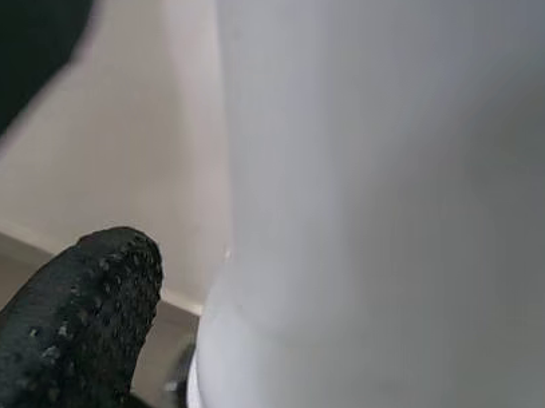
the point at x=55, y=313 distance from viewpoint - 0.069 meters
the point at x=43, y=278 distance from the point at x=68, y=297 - 0.007 meters
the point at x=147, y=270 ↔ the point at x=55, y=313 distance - 0.026 meters
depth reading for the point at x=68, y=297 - 0.072 meters
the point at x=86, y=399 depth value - 0.070 meters
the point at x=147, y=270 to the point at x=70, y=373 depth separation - 0.027 meters
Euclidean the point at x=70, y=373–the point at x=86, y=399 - 0.006 meters
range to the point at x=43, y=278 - 0.076 meters
